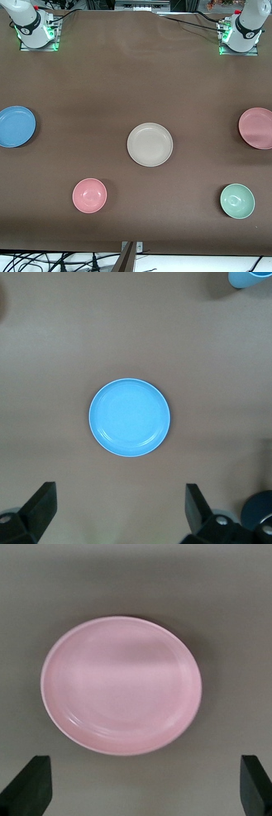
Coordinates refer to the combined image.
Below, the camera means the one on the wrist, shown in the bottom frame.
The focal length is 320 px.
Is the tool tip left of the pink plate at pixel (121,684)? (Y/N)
N
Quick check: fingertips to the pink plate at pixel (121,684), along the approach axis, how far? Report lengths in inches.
10.1 inches.
